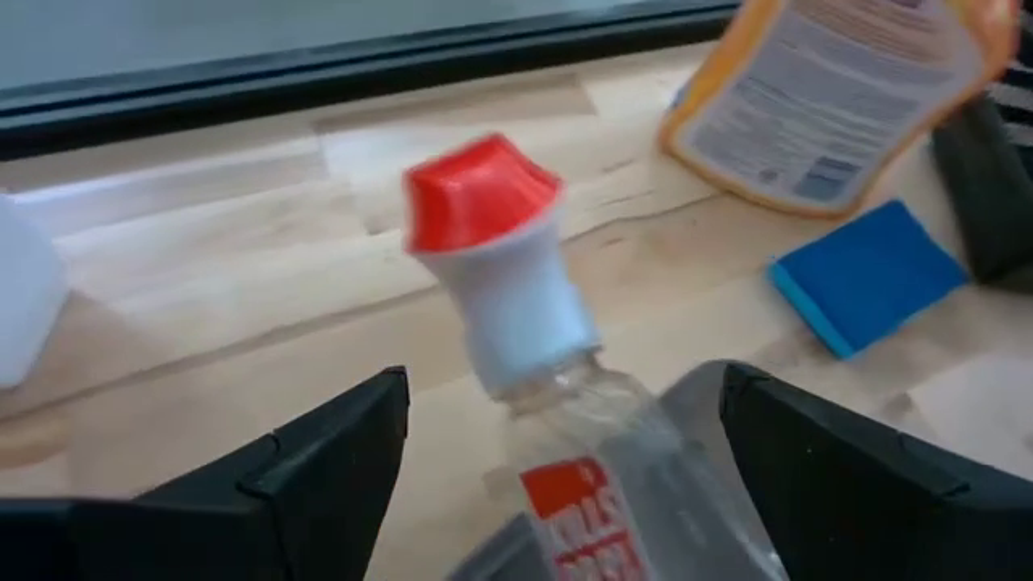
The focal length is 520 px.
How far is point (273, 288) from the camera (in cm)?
24.9
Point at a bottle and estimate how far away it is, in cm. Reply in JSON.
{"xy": [830, 78], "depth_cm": 24.5}
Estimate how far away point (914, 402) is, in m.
0.271
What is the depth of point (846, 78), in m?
0.242
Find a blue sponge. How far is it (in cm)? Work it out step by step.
Location: (859, 281)
Edges: (836, 230), (899, 323)
Apparent size = √((899 − 836)² + (323 − 230)²) = 112 px
True size ≈ 6.1 cm
Depth = focal length × true size ÷ apparent size = 520 × 6.1 ÷ 112 = 28.3 cm
